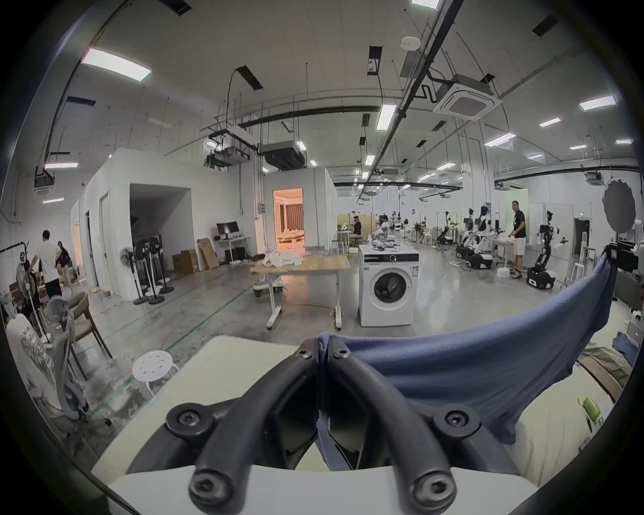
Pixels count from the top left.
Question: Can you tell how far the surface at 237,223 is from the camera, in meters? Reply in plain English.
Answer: Estimated at 6.16m.

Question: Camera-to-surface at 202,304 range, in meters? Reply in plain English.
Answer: Roughly 2.54m from the viewpoint.

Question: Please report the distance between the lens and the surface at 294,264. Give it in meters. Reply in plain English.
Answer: Approximately 1.97m.

